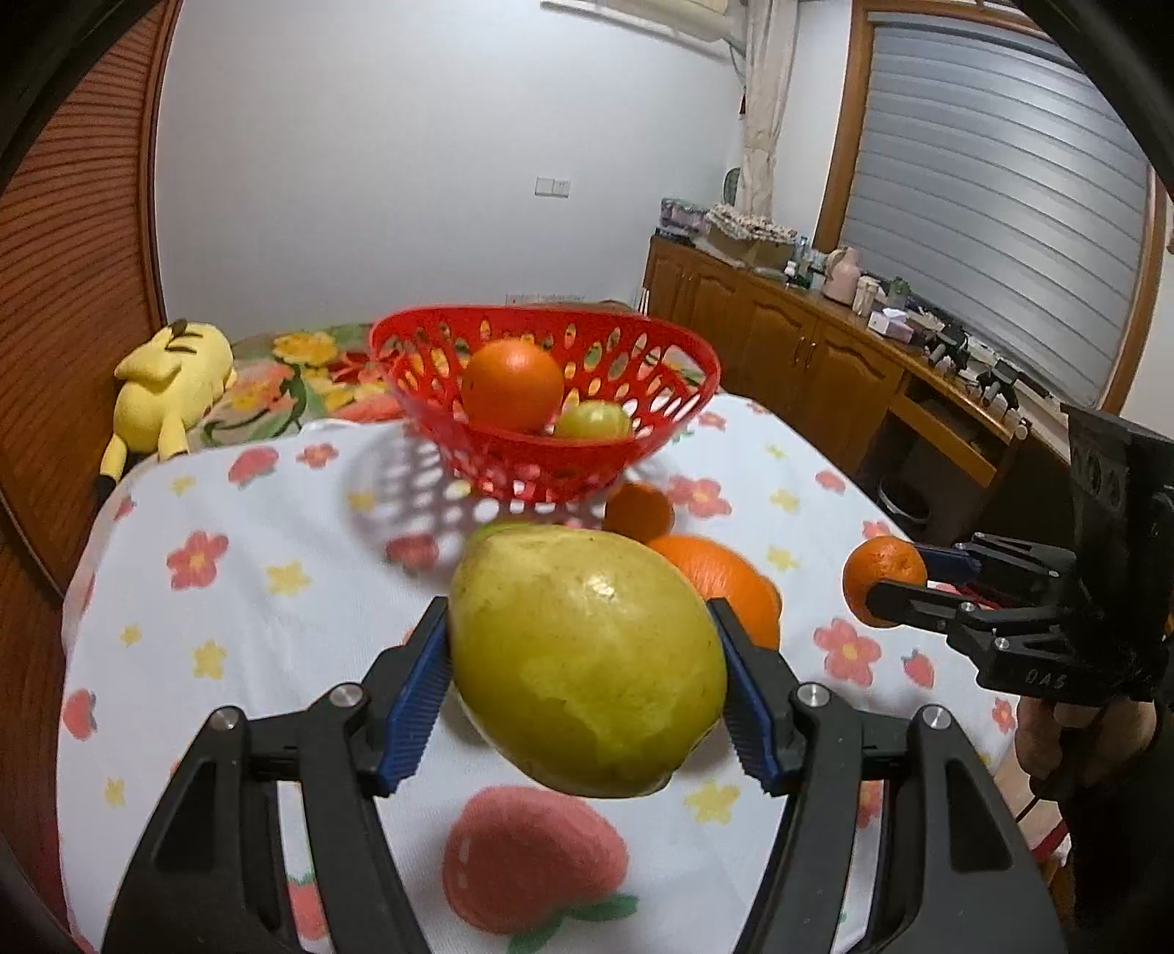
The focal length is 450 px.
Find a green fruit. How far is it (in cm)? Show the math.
Location: (594, 423)
Edges: (556, 421), (632, 421)
Size in the image = 632 − 556 = 76 px
Actual size ≈ 5.4 cm
Distance from the camera = focal length × actual size / size in the image = 450 × 5.4 / 76 = 32.0 cm
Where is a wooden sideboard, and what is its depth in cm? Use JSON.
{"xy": [806, 351], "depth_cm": 143.5}
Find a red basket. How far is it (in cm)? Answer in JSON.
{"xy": [544, 448], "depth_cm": 22.8}
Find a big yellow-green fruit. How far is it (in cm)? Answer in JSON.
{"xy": [587, 660], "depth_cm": 7.9}
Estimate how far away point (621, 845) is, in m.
0.148
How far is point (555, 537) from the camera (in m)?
0.102
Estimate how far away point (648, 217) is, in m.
2.054
